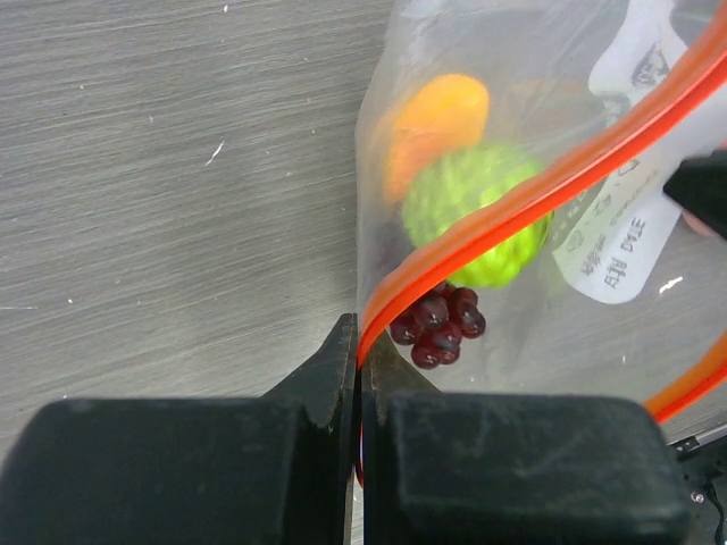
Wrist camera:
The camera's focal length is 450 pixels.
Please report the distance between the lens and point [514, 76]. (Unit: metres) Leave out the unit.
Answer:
0.416
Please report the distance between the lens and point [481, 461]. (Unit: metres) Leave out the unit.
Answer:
0.032
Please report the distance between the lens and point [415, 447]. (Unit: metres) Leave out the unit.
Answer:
0.034
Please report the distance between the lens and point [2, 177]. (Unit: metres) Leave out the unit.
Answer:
0.331
